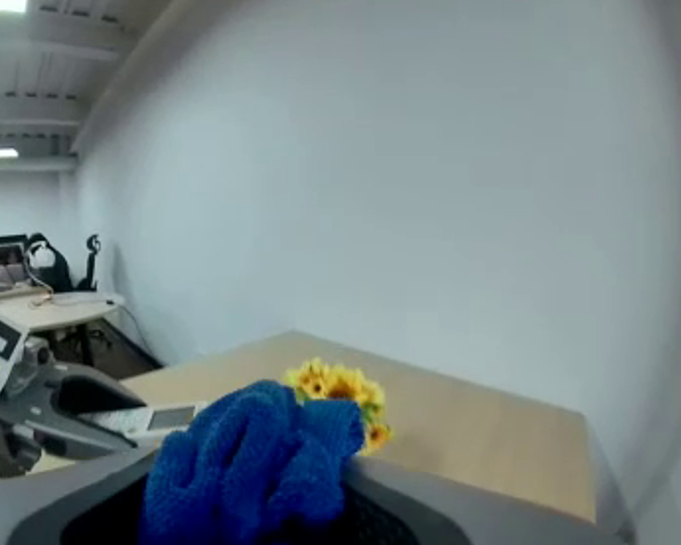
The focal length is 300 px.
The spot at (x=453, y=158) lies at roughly 81.0 cm from the camera.
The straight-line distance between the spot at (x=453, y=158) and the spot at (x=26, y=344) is 94.0 cm.
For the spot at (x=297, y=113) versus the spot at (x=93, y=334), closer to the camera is the spot at (x=297, y=113).
